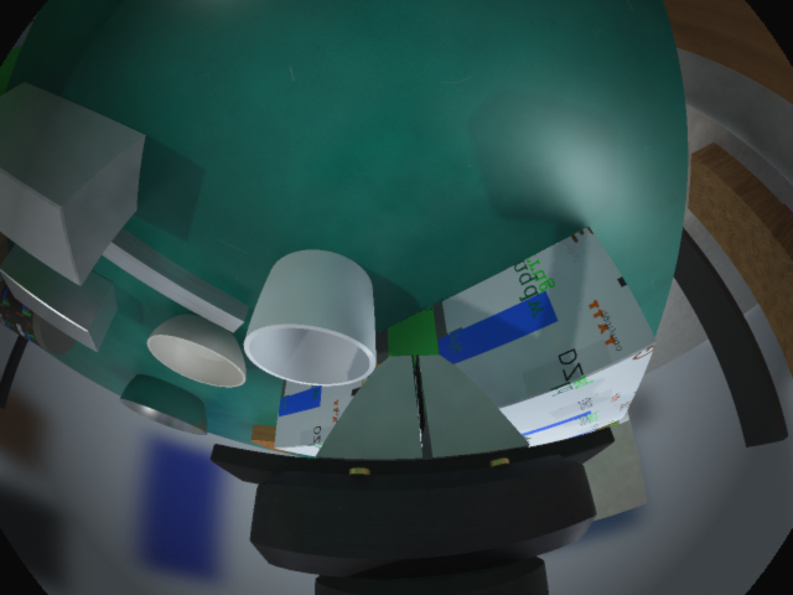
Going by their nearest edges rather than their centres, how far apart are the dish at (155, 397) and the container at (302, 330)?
0.261 m.

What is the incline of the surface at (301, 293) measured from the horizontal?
88 degrees.

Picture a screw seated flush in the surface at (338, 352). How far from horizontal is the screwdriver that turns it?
3 degrees.

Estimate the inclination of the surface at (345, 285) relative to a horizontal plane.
87 degrees.

